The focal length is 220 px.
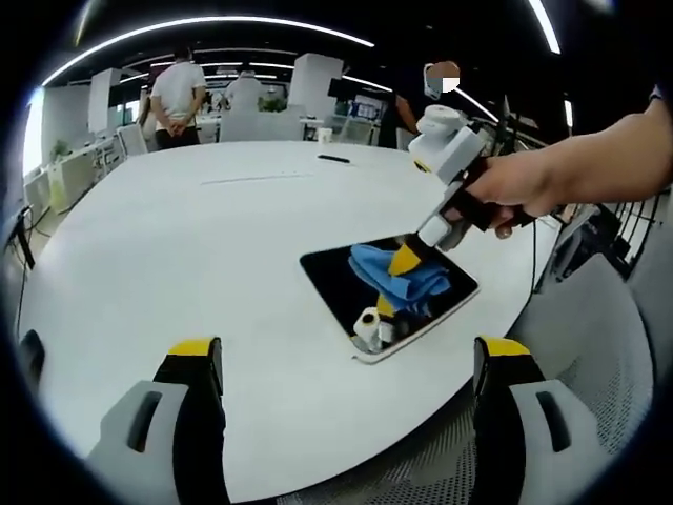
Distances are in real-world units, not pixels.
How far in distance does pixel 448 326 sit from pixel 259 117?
1296 millimetres

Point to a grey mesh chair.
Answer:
(606, 346)

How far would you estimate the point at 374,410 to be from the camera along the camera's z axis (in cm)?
15.5

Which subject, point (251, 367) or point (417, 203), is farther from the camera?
point (417, 203)

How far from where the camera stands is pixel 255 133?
1041 millimetres

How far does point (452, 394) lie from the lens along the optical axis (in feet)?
0.56

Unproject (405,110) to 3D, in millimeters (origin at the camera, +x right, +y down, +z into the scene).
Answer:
(520, -1209, 1590)

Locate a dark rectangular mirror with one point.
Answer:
(329, 276)

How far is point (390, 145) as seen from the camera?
5.705ft

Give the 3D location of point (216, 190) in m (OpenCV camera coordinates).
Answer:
(-0.308, -0.146, 0.458)

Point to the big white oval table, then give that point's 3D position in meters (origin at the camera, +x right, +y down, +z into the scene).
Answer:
(211,241), at (-0.205, -0.016, 0.301)

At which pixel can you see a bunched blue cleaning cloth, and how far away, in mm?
[420, 282], 245 mm

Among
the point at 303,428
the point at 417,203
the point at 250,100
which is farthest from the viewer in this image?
the point at 250,100

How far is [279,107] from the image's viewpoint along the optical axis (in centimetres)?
346.5

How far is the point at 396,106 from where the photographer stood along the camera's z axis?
1.62 meters

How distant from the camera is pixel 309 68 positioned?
345.1 centimetres

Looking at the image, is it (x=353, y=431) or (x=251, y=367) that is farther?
(x=251, y=367)

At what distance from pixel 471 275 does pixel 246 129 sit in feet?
4.06

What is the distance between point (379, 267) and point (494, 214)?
15.2 cm

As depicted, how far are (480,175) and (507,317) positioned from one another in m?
0.23

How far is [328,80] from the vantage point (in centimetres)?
368.9
